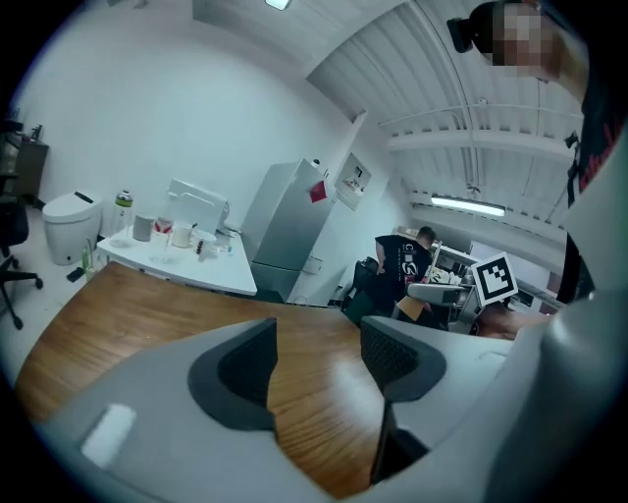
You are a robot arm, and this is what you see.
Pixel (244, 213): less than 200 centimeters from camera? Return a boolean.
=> true
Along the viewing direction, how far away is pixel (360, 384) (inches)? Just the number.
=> 14.4
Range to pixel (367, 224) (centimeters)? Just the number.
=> 246.0
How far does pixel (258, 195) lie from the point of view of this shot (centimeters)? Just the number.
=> 136.6
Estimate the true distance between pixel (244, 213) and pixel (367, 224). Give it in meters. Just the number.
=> 1.927
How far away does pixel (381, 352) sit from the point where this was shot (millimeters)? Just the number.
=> 65
